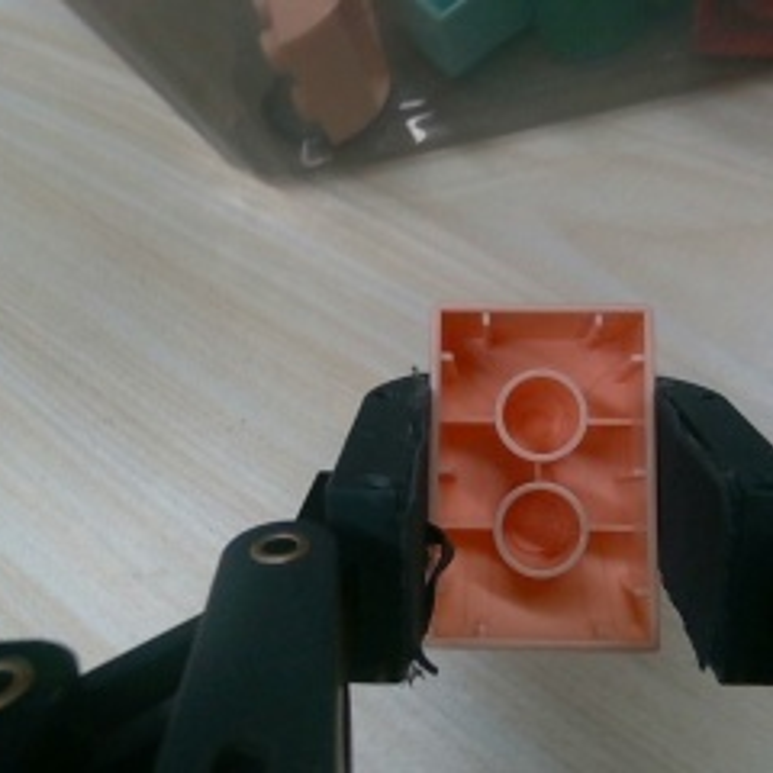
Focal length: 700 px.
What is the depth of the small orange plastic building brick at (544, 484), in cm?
9.6
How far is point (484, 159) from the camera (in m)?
0.176
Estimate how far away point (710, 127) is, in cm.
16.9
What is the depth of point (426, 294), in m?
0.166
